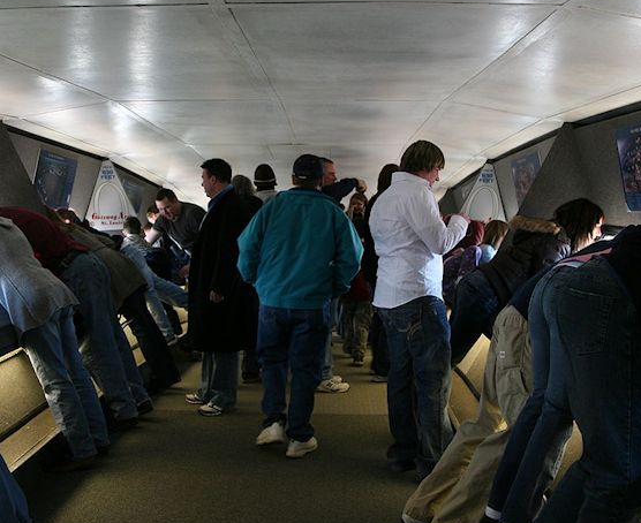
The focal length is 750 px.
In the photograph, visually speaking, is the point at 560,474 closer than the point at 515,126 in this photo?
Yes

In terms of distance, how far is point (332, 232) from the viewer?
5062 mm

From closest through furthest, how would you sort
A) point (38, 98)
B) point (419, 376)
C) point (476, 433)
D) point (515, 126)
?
point (476, 433)
point (419, 376)
point (38, 98)
point (515, 126)

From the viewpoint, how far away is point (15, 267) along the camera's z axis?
14.5ft

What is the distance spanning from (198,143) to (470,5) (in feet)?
21.5

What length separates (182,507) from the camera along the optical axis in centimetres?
436

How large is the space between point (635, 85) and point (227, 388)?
396 cm

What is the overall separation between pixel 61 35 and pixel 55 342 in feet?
6.25

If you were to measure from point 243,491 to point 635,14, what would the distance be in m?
3.45

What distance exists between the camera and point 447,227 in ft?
15.6

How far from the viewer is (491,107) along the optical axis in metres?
6.96

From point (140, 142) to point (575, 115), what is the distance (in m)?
5.30

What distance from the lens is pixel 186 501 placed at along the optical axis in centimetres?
444

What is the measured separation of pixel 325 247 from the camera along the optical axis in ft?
16.5

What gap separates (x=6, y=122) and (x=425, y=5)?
490 centimetres

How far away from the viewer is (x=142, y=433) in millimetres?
5736

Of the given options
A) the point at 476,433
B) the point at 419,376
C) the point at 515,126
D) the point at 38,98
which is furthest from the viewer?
the point at 515,126

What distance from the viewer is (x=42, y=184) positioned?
8.39 m

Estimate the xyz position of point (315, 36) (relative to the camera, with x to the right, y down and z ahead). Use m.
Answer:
(-0.03, -1.38, 4.52)

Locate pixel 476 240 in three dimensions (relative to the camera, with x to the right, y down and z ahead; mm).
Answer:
(1677, -233, 8137)

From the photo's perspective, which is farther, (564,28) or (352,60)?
(352,60)

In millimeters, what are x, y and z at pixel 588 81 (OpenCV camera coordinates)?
(1947, -1315, 5505)
